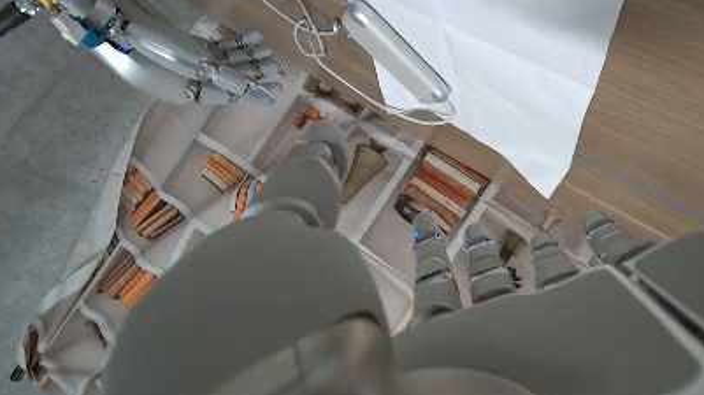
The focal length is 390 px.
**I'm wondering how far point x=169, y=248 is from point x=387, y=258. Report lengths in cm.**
About 53.4 centimeters

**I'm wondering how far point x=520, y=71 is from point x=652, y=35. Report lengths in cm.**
About 12.4 centimeters

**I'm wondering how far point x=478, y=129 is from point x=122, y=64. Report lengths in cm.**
About 38.2 centimeters

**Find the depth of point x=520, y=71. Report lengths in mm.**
About 323 millimeters

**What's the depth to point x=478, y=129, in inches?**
About 19.5 inches

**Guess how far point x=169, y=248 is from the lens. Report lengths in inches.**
About 38.6 inches

